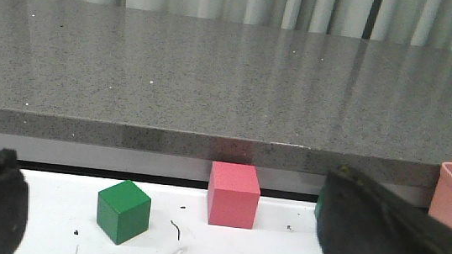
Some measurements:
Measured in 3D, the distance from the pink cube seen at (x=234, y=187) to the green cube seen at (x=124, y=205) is 5.5 in.
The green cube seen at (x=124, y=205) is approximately 2.9 in in width.
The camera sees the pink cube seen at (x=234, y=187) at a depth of 20.7 in.
